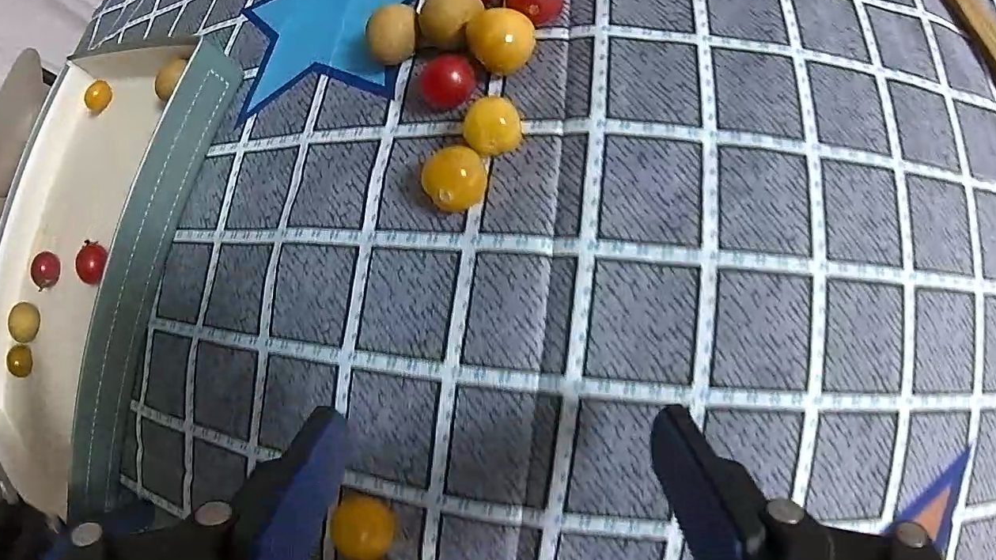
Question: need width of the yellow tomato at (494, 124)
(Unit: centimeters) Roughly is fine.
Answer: approximately 2 cm

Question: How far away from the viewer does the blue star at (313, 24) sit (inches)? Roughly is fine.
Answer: approximately 8 in

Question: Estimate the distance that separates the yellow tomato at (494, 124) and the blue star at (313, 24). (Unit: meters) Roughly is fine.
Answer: approximately 0.13 m

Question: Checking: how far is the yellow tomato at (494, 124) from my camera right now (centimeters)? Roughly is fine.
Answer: approximately 15 cm

